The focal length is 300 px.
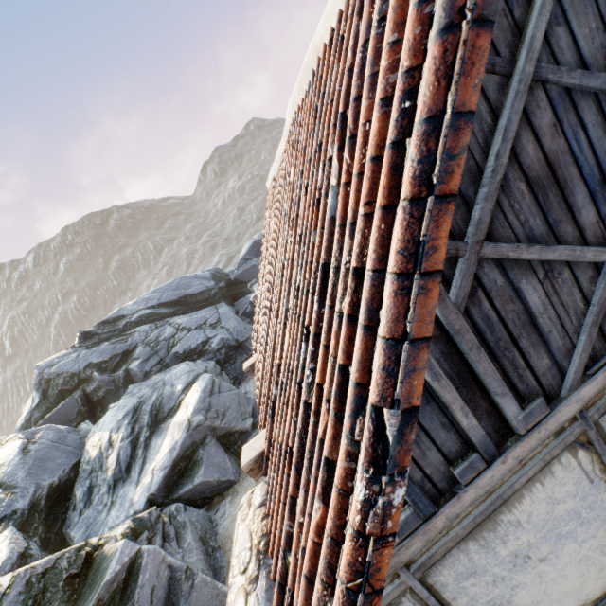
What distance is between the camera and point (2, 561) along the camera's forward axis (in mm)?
6617

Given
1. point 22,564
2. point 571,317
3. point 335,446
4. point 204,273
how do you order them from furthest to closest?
point 204,273
point 22,564
point 571,317
point 335,446

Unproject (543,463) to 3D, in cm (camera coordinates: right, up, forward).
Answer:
(183, -122, 230)

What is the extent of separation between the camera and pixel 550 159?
1.64 m

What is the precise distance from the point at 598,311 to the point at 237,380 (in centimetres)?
1523

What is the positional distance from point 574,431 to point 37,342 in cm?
9537

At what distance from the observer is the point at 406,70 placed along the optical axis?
3.28 feet

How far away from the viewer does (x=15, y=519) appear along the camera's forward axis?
811cm

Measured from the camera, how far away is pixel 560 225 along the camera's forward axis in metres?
1.72

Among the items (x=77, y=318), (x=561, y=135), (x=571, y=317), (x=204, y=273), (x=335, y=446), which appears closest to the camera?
(x=335, y=446)

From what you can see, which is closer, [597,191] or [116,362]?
[597,191]

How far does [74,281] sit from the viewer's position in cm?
7950

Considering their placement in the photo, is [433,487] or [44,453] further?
[44,453]

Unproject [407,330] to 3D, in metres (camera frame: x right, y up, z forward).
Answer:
(0.32, -0.08, 0.91)

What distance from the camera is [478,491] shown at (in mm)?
1853

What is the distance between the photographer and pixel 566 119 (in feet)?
5.31

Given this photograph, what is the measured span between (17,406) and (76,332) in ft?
58.8

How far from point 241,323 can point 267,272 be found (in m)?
12.4

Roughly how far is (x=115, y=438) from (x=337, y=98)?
1292 centimetres

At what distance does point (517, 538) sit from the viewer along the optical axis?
2416 mm

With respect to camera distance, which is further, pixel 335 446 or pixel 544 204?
pixel 544 204

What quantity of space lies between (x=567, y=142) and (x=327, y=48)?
179cm

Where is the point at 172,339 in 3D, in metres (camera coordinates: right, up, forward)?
(-7.25, -2.03, 16.88)
